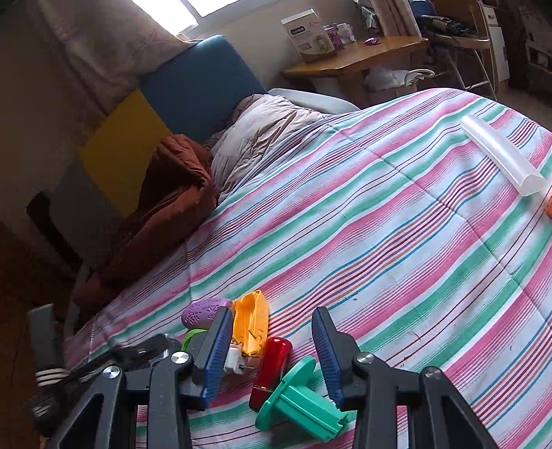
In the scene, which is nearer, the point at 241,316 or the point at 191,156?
the point at 241,316

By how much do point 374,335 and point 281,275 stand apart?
0.123m

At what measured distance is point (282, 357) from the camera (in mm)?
179

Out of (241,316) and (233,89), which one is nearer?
(241,316)

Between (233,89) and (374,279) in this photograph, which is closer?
(374,279)

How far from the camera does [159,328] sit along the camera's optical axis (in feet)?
0.972

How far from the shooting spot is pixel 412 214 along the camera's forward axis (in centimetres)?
22.5

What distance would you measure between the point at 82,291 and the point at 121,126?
0.627 m

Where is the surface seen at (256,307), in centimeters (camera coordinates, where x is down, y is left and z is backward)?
(8.1, 1.9, -22.3)

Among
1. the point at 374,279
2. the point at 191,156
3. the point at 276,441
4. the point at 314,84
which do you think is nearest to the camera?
the point at 276,441

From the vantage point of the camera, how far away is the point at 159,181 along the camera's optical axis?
49.4cm

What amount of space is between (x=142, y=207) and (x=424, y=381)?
0.646 metres

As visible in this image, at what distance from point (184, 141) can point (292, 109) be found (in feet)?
0.846

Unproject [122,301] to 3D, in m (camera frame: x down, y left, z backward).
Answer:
(0.150, 0.316, -0.394)

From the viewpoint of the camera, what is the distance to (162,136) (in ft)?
2.499

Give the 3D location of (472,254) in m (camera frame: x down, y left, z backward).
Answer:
(0.021, -0.183, -0.162)

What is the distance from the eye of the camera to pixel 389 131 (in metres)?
0.332

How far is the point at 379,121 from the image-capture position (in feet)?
1.177

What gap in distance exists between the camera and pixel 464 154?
0.230 meters

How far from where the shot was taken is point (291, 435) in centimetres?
13.8

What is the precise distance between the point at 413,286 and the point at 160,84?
947 millimetres

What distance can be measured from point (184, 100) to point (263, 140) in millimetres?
468

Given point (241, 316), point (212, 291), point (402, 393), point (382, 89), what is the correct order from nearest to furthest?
point (402, 393) → point (241, 316) → point (212, 291) → point (382, 89)
